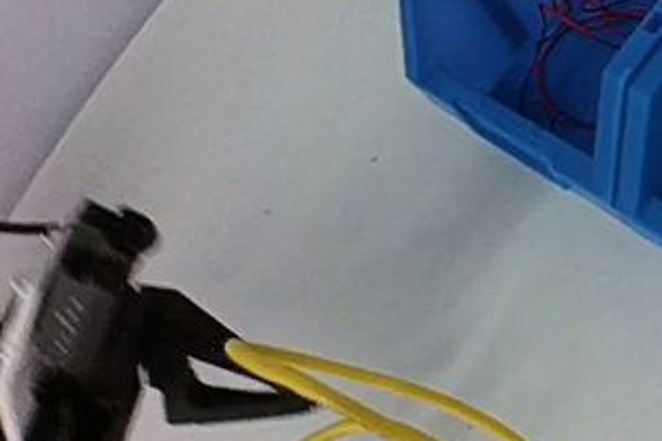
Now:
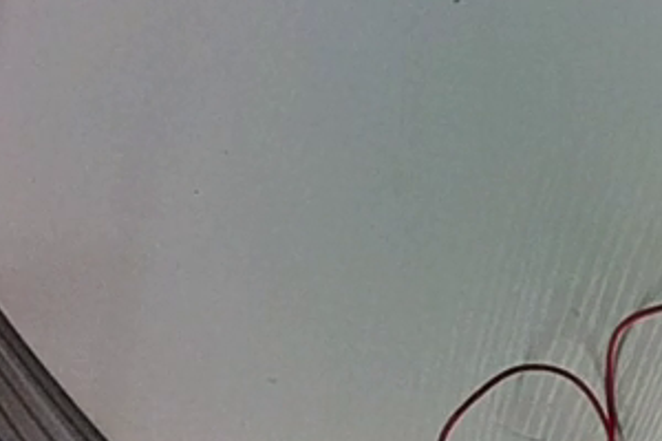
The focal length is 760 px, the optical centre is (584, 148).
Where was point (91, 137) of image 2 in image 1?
[275, 433]
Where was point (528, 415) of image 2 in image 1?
out of view
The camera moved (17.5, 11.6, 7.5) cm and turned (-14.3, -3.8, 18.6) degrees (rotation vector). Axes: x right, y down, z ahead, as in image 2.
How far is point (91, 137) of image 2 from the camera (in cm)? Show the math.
In image 1: (275, 433)
Lens distortion: too large to triangulate
Depth by eye ≈ 37.5 cm
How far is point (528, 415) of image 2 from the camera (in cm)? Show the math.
In image 1: out of view, so can't triangulate
Depth by eye ≈ 24.0 cm
